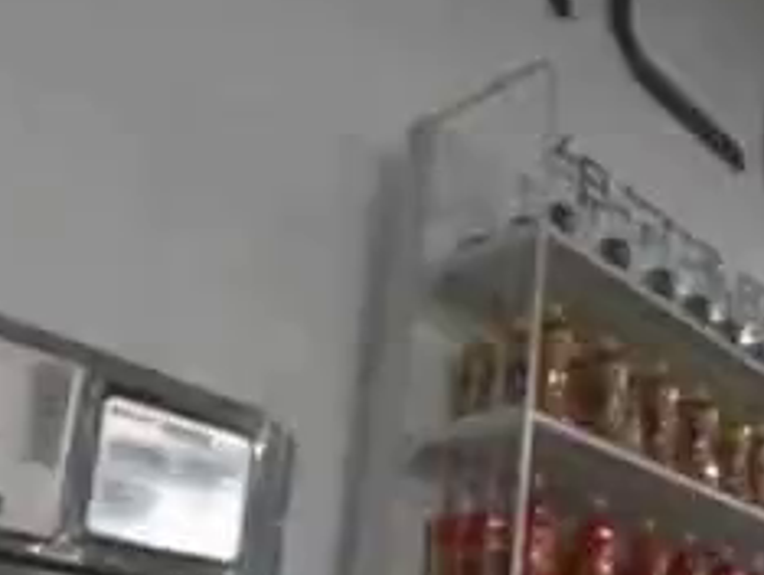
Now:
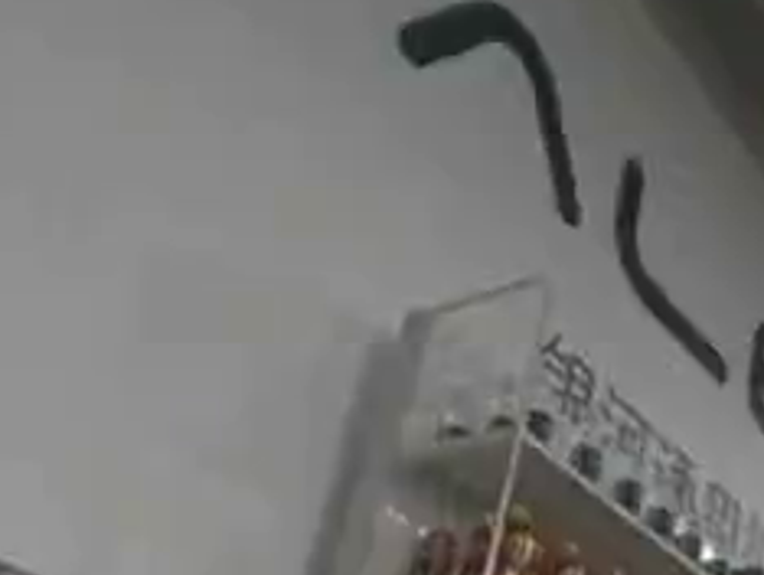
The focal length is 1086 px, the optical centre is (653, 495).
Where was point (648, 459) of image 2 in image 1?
[674, 254]
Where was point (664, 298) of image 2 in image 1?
[669, 86]
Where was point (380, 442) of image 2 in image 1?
[404, 259]
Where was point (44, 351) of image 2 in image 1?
[51, 199]
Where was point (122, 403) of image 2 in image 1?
[139, 245]
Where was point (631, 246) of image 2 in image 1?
[628, 33]
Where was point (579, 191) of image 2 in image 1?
out of view
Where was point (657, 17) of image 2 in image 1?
out of view
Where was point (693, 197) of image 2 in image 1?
out of view
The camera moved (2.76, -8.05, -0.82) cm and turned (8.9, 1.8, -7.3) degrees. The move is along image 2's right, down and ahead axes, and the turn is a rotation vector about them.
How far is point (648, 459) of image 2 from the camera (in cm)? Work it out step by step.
Match in image 1: (674, 254)
Lens distortion: small
Corrected for the turn = (674, 254) rotated by (-8.9, -1.8, 7.3) degrees = (659, 428)
Disparity in y = 428 - 459 = -31 px
Pixels from centre = 428 - 495 = -67 px
Depth = (focal length × move down - pixels from centre × move ahead) / disparity = (1086 × (-8.05) - (-67) × (-0.82)) / (-31) = (-8742.3 - 54.94) / (-31) = -8797.24 / (-31) = 283.8 cm
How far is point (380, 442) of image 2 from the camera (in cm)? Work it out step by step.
Match in image 1: (404, 259)
Lens distortion: small
Corrected for the turn = (404, 259) rotated by (-8.9, -1.8, 7.3) degrees = (395, 399)
Disparity in y = 399 - 442 = -43 px
Pixels from centre = 399 - 495 = -96 px
Depth = (focal length × move down - pixels from centre × move ahead) / disparity = (1086 × (-8.05) - (-96) × (-0.82)) / (-43) = (-8742.3 - 78.72) / (-43) = -8821.02 / (-43) = 205.1 cm
